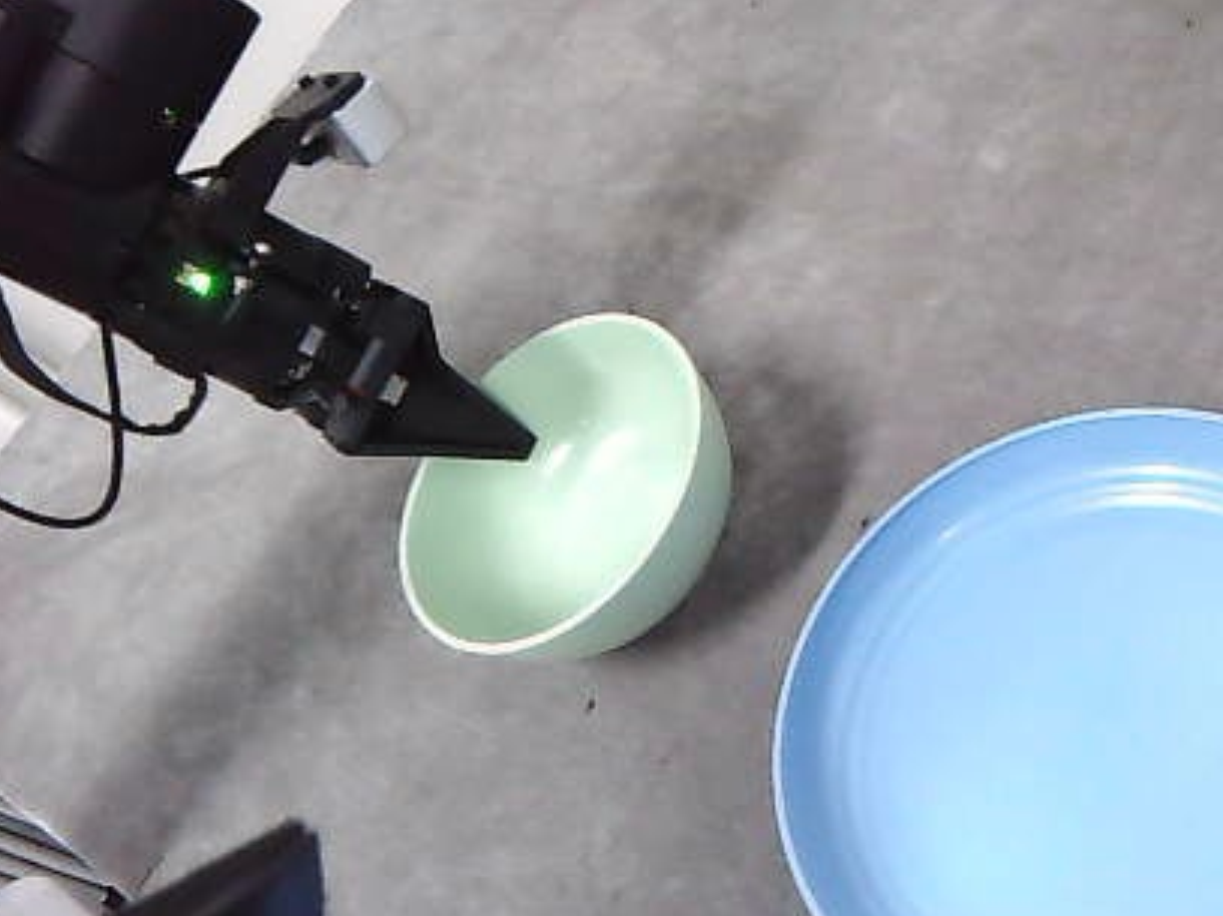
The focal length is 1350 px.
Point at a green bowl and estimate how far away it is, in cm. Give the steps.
Pixel: (557, 554)
Edge pixels: (466, 651), (681, 350)
Size in the image = sqrt((681 - 466)^2 + (651 - 350)^2) = 370 px
Actual size: about 13.2 cm
Distance from the camera = focal length * actual size / size in the image = 1350 * 13.2 / 370 = 48.2 cm
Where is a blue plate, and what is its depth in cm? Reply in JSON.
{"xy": [1143, 644], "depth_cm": 40.9}
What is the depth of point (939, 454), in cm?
48.0
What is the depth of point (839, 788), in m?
0.42
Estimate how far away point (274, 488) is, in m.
0.64
